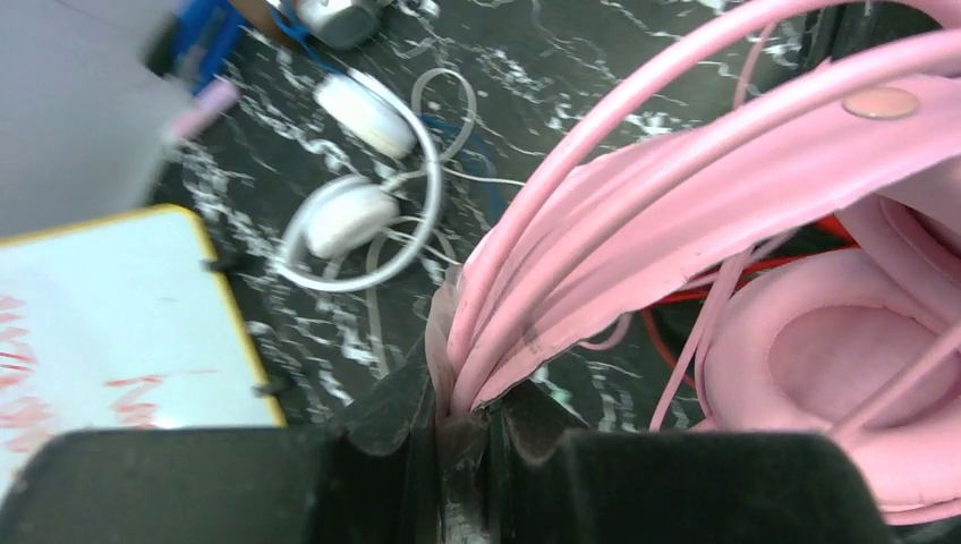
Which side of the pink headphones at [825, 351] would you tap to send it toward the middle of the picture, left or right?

Right.

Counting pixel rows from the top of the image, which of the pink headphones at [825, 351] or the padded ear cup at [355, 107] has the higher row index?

The pink headphones.

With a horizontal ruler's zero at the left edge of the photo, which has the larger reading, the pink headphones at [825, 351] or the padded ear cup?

The pink headphones.

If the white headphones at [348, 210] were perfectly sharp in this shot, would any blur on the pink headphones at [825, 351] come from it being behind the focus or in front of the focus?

In front of the focus.

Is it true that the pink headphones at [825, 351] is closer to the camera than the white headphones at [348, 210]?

Yes.

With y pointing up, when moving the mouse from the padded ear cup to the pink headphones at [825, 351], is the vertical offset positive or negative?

Negative.

